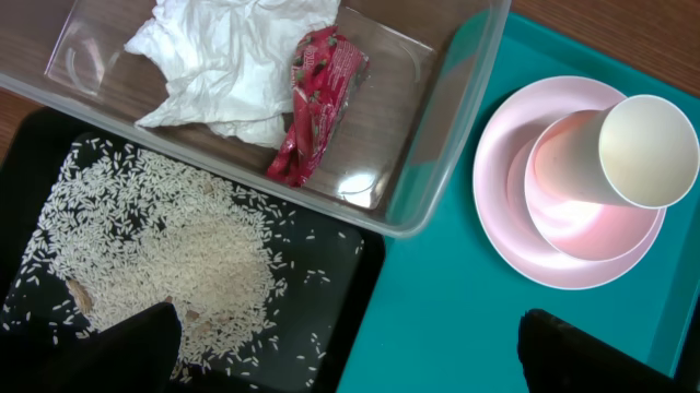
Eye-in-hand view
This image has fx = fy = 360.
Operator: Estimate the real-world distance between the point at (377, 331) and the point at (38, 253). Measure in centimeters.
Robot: 27.7 centimetres.
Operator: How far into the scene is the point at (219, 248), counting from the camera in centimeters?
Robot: 28.9 centimetres.
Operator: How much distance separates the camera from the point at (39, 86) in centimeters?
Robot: 27.5 centimetres.
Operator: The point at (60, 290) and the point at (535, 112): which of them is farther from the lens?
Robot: The point at (535, 112).
